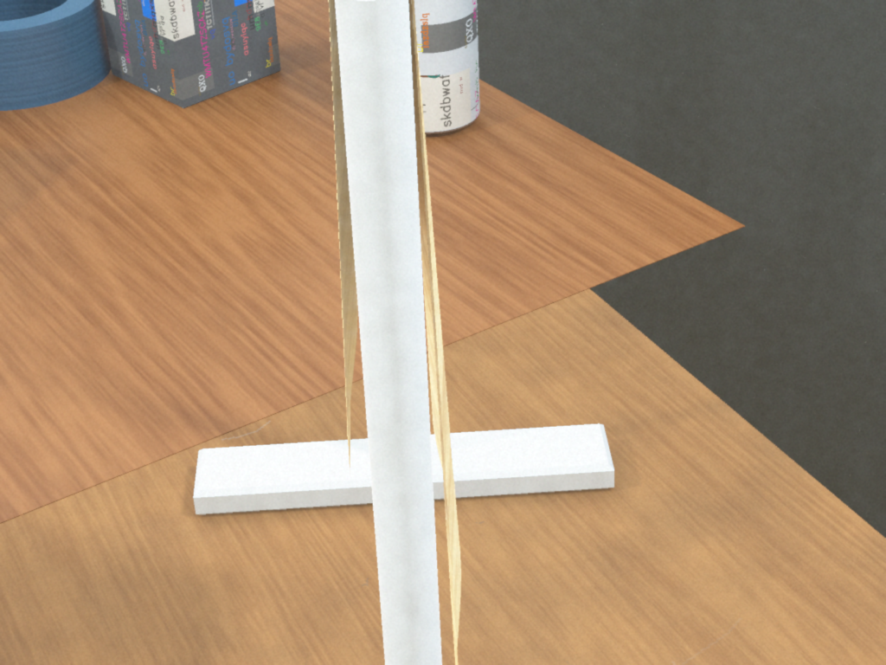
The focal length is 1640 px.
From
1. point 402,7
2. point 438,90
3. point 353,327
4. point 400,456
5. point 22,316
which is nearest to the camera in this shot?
point 402,7

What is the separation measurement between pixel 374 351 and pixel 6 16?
88.4cm

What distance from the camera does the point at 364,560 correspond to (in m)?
0.602

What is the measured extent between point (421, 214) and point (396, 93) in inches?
8.69

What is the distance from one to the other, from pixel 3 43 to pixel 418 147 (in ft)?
1.997

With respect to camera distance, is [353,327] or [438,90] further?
[438,90]

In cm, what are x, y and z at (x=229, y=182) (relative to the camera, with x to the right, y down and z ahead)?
(-11.2, -7.9, 86.3)

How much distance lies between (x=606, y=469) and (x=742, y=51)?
64.2 centimetres

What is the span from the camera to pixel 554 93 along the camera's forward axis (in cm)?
147.1

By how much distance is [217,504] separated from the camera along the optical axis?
0.624 m

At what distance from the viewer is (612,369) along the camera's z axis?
0.702 m

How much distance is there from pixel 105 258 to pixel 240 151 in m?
0.126

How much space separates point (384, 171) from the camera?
0.587 feet

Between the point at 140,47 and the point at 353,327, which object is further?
the point at 140,47

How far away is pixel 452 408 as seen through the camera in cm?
68.2

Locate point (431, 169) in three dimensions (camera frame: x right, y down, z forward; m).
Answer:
(-0.006, -0.086, 0.867)

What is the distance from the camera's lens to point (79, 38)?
95.2 cm

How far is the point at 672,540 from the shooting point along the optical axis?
1.986 ft

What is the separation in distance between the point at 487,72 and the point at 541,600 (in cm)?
105.8

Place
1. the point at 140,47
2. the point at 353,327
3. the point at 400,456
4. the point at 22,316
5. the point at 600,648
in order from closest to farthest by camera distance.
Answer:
the point at 400,456
the point at 353,327
the point at 600,648
the point at 22,316
the point at 140,47

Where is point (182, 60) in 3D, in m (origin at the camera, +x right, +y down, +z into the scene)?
(-0.147, -0.154, 0.928)

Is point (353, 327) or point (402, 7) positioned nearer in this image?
point (402, 7)

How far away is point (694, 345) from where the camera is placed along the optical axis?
4.502 ft
